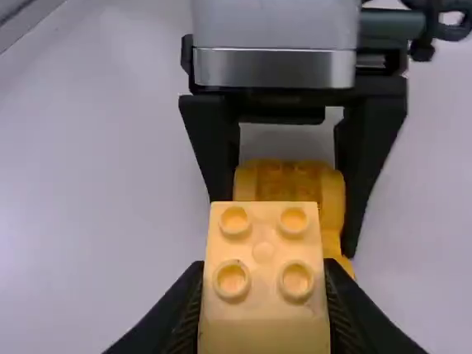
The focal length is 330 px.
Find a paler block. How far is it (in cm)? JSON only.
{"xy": [265, 322], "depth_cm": 7.8}
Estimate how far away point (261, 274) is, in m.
0.084
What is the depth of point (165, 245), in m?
0.175
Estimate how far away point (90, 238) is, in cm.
17.5
